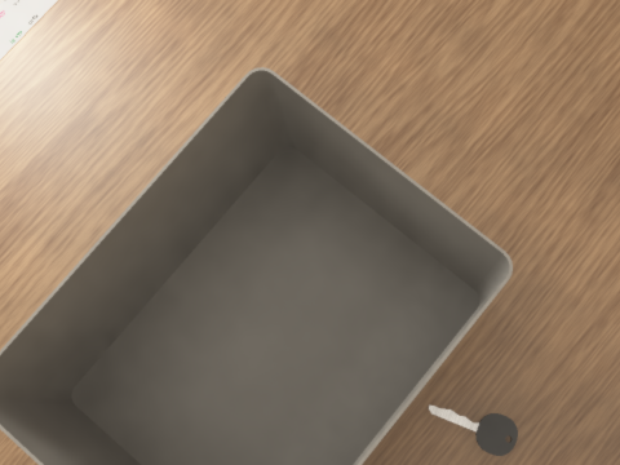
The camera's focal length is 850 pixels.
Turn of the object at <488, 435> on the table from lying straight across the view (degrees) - 23 degrees
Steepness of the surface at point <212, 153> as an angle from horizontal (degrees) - 90 degrees
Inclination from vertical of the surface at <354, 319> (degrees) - 90 degrees
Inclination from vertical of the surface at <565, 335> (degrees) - 90 degrees
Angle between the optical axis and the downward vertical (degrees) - 13 degrees
